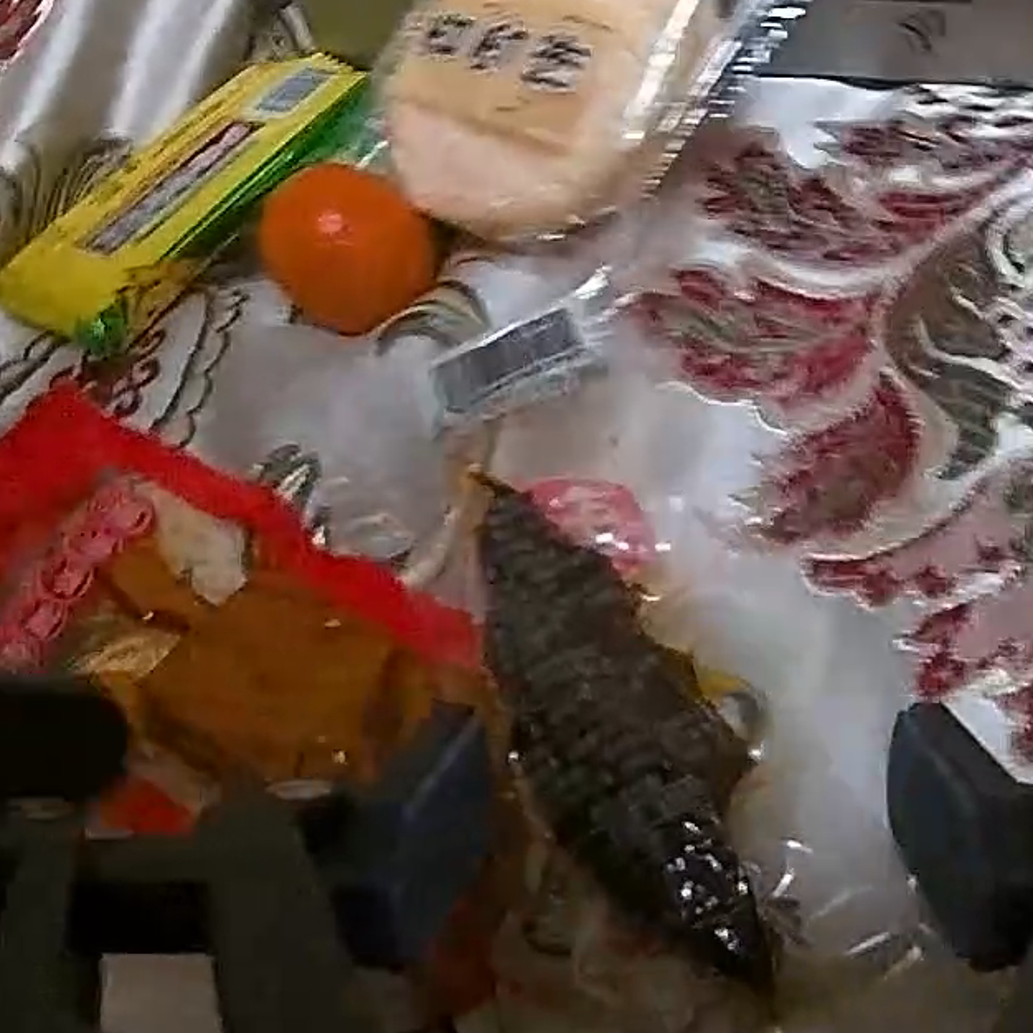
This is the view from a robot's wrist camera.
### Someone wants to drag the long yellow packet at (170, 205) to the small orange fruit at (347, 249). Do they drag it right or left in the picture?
right

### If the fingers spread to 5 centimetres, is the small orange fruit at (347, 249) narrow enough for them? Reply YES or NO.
YES

